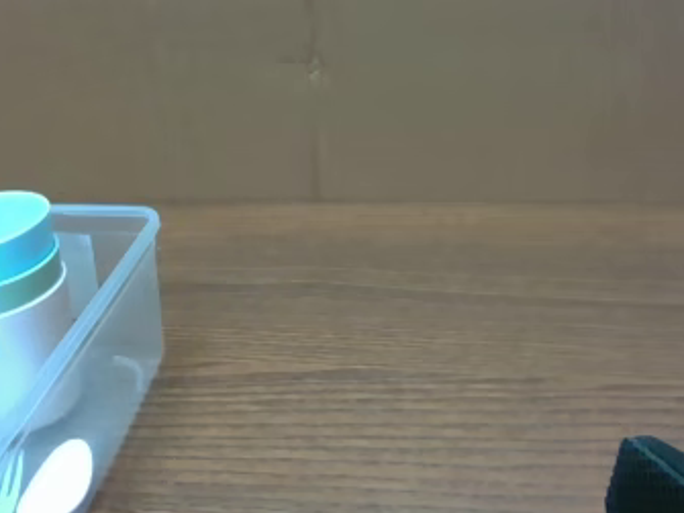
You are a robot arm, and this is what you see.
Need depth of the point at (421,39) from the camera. 0.557 m
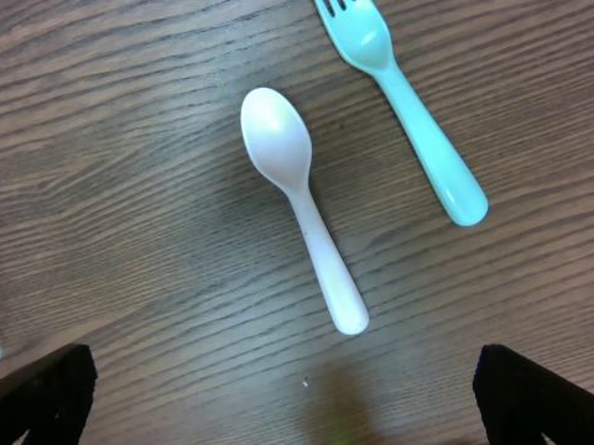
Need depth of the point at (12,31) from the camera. 0.188 m
